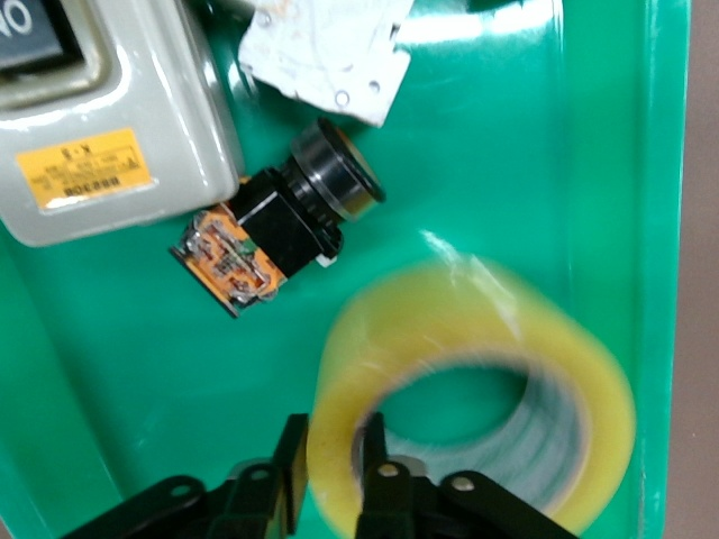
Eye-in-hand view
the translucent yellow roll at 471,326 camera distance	13 cm
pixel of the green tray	112,371
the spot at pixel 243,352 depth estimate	18 cm
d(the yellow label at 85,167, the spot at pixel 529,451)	18 cm
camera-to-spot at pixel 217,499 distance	11 cm
